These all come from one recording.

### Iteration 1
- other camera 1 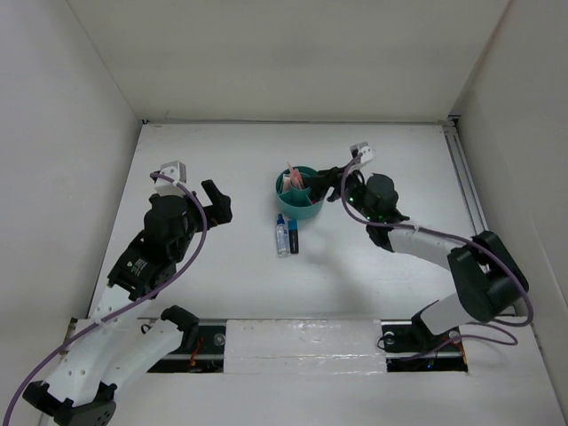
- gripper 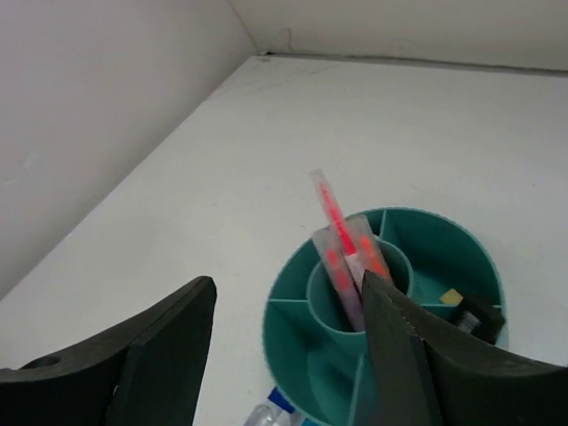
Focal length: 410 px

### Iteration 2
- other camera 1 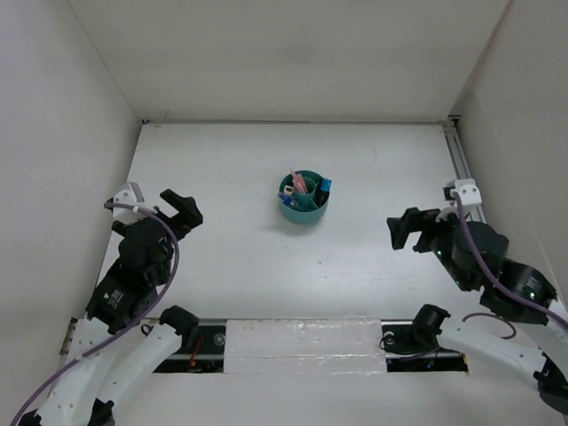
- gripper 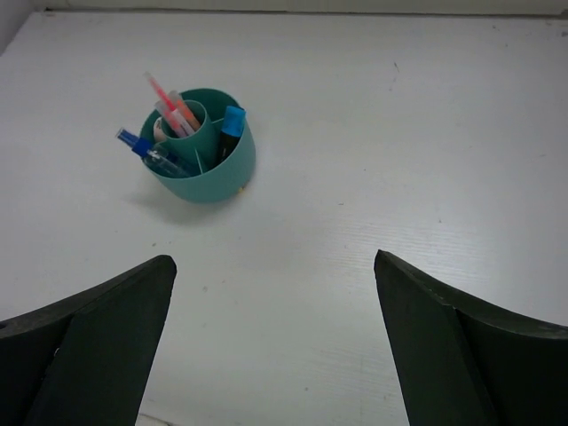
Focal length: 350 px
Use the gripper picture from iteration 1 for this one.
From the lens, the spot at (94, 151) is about 703 mm away.
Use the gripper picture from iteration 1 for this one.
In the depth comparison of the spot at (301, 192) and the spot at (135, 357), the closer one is the spot at (135, 357).
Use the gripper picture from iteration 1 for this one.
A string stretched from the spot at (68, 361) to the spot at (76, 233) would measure 657 mm.
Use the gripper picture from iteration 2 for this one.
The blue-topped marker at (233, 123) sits 438 mm from the camera.
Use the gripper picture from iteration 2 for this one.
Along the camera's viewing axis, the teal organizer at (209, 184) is 456 mm out.
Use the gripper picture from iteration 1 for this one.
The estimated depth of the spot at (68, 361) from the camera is 75 mm.
